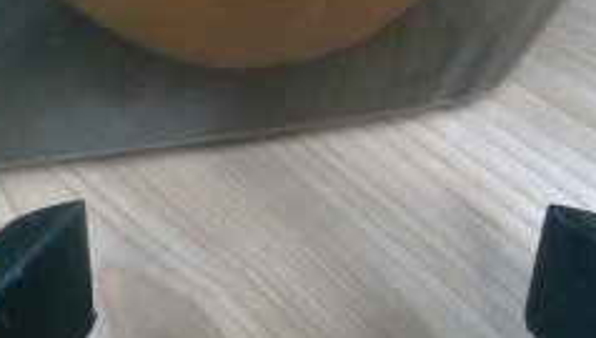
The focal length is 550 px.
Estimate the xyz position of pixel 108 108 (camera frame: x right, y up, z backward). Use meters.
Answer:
(-0.043, 0.014, -0.121)

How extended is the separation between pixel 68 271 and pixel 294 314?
54mm

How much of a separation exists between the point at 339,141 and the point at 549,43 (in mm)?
73

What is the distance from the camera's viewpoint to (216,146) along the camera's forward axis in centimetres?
14.3

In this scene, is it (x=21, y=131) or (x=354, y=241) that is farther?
(x=354, y=241)

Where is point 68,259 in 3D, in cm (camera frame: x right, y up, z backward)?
(-3.6, -1.4, -8.2)

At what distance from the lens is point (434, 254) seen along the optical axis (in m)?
0.129

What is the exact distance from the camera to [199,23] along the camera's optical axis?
0.341 feet

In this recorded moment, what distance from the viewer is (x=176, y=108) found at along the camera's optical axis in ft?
0.415

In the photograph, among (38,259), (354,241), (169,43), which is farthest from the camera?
(354,241)

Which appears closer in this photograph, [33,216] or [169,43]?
[33,216]

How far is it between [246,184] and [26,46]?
6.5 centimetres

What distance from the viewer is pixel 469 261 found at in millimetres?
129

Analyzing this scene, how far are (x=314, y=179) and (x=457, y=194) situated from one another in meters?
0.035

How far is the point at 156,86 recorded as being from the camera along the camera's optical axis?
0.387ft

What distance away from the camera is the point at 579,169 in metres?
0.144

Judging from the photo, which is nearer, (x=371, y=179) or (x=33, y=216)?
(x=33, y=216)

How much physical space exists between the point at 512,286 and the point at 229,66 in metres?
0.080

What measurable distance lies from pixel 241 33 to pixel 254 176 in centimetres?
4.1

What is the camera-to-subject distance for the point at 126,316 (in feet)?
0.383

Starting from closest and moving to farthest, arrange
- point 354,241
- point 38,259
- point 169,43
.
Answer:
1. point 38,259
2. point 169,43
3. point 354,241

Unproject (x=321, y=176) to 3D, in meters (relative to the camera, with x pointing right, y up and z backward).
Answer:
(0.006, -0.002, -0.139)

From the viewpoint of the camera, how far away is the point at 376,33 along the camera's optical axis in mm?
117
